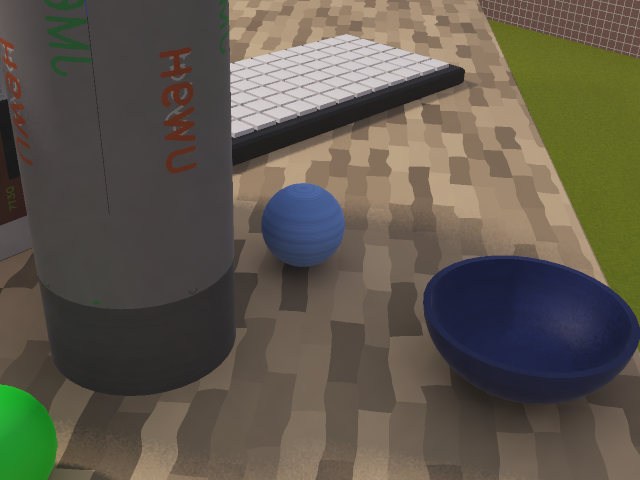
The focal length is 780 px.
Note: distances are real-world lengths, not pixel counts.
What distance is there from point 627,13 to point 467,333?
350.3 cm

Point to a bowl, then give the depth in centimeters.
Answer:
(529,328), 33.5 centimeters

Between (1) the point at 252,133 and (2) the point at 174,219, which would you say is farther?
(1) the point at 252,133

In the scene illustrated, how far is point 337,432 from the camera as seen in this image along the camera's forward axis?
283 mm

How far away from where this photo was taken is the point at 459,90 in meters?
0.621

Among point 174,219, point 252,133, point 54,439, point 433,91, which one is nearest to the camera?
point 54,439

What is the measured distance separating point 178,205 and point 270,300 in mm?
102

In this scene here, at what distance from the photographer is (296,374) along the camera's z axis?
1.020ft

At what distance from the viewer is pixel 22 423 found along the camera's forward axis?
0.766 feet

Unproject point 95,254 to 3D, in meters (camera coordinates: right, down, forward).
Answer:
(-0.076, 0.005, 0.266)

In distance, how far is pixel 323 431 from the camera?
284 millimetres

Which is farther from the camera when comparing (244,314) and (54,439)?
(244,314)

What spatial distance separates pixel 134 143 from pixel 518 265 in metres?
0.176

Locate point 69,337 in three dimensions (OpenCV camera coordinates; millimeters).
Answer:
(-93, 36, 290)

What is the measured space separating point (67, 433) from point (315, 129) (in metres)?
0.295

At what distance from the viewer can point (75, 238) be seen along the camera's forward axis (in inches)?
10.40

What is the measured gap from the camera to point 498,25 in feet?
12.690

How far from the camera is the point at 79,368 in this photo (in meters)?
0.295
